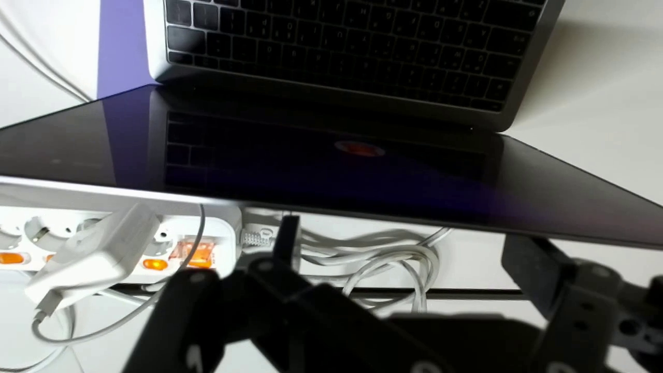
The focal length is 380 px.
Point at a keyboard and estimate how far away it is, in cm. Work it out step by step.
Position in the image: (431, 51)
Endpoints: (167, 55), (522, 55)
Apparent span = 522 - 167 = 355 px
True span ≈ 27.6 cm
Depth = focal length × true span / apparent span = 380 × 27.6 / 355 = 29.5 cm
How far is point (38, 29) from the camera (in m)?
0.28
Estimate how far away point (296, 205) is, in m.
0.12
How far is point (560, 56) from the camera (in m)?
0.31
